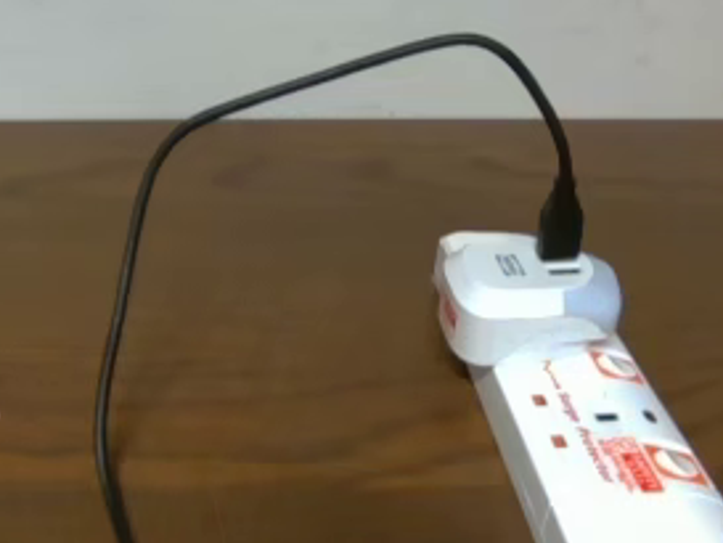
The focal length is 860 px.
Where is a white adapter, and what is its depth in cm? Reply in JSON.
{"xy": [623, 504], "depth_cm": 28.4}
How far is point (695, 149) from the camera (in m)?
0.590
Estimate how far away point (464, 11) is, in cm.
59.5
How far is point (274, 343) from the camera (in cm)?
39.7
